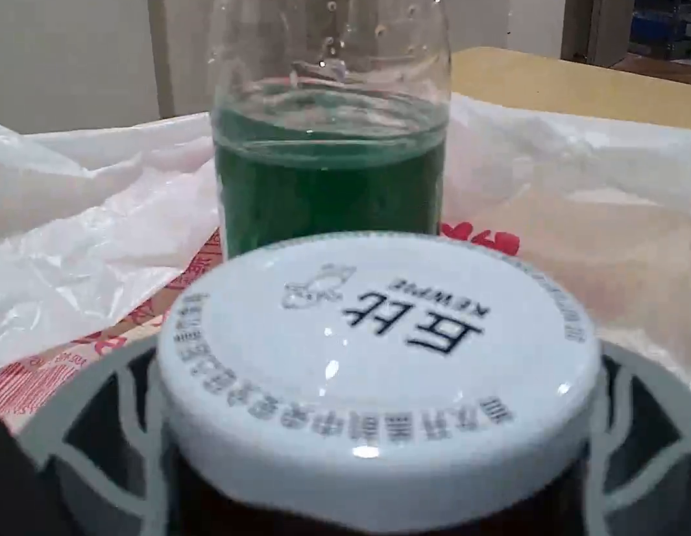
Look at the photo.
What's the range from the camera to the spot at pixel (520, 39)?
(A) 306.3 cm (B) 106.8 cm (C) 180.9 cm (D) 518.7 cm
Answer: A
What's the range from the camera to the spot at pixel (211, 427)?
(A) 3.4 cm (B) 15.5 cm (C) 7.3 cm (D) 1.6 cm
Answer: C
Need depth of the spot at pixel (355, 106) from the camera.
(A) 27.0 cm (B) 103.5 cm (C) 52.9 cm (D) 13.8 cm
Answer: D
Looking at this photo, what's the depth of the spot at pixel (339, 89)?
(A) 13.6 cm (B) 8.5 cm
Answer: A
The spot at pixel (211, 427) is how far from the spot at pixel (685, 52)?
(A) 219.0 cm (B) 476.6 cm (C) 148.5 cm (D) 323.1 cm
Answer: B
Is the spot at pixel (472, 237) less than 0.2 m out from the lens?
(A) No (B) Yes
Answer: A
